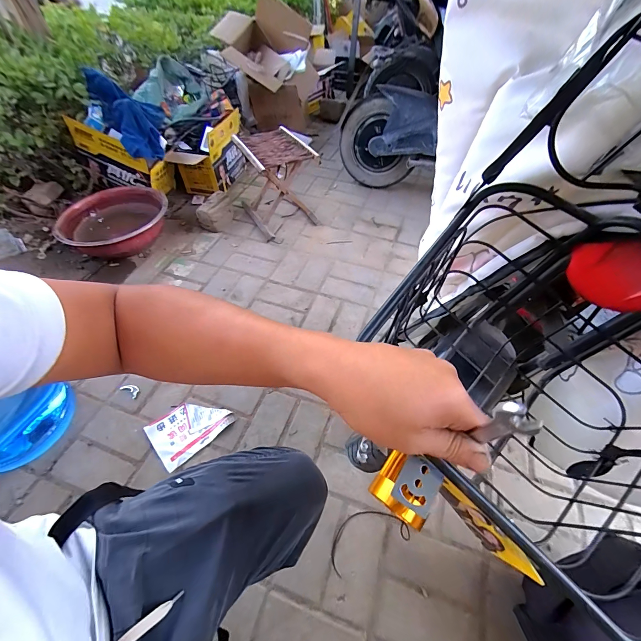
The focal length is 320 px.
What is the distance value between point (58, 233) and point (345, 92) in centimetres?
221.9

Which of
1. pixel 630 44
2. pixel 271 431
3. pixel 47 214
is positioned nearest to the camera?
pixel 630 44

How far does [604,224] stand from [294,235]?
3.727 ft

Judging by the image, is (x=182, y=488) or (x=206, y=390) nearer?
(x=182, y=488)

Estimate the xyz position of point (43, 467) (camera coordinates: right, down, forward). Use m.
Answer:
(-0.660, 0.350, 0.757)

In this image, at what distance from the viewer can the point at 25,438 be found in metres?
0.77

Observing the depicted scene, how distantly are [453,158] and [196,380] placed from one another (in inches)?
17.31

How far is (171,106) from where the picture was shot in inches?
53.36

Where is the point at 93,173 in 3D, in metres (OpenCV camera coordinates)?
(-0.904, -0.585, 1.265)

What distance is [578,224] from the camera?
1.156ft

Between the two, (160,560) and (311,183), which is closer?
(160,560)

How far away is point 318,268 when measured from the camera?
1221 mm

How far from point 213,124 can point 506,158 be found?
1402mm

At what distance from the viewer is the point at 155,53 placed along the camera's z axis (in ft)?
4.73

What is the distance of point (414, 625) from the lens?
596 millimetres

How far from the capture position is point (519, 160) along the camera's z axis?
329 millimetres

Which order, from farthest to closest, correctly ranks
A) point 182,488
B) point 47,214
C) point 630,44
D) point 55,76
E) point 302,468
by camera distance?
1. point 47,214
2. point 55,76
3. point 302,468
4. point 182,488
5. point 630,44

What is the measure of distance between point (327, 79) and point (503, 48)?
2.31m

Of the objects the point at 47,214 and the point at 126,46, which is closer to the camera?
the point at 47,214

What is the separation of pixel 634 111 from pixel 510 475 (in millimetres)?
768

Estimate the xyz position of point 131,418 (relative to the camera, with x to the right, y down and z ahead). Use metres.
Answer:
(-0.497, 0.258, 0.836)

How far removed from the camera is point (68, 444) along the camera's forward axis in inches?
31.08

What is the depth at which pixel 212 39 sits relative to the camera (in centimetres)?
170.1
